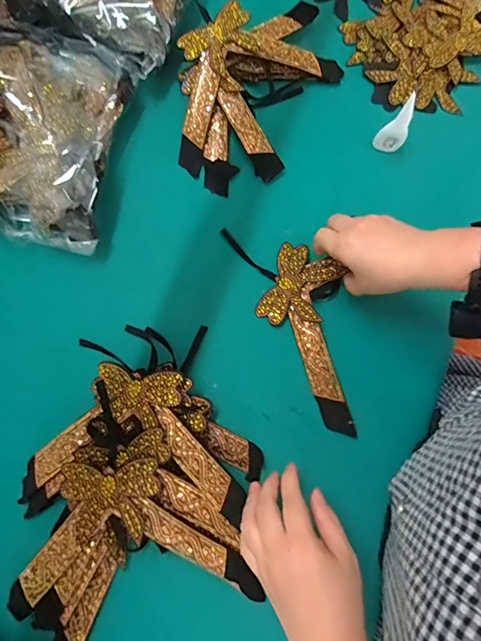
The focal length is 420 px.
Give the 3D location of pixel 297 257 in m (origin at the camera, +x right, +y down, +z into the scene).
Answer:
(0.065, -0.073, 0.487)

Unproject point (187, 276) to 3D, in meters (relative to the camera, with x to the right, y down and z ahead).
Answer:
(-0.064, -0.053, 0.499)

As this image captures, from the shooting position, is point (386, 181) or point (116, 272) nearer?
point (116, 272)

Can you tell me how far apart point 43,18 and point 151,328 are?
40.0 cm

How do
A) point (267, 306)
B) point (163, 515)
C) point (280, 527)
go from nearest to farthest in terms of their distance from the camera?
point (280, 527) < point (163, 515) < point (267, 306)

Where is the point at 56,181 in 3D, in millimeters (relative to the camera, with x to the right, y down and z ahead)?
(-195, -147, 424)

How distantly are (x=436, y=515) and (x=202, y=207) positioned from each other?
15.21 inches

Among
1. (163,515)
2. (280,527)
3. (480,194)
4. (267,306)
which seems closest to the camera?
(280,527)

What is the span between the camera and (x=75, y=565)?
1.384 ft

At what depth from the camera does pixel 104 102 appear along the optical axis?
449 mm

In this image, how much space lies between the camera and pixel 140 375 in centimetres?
43.6

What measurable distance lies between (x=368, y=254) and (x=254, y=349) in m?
0.17

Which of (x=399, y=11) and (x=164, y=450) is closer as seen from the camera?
(x=164, y=450)

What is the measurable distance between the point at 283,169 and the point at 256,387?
0.861ft

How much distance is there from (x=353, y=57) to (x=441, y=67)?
109 millimetres

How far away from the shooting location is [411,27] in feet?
1.70

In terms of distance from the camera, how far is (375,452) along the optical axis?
463 millimetres

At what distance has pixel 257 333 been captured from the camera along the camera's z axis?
1.606ft

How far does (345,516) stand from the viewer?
0.45 meters

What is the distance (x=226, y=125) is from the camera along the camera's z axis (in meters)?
0.49

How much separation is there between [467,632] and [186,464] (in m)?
0.27

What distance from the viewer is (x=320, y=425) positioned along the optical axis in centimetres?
47.6
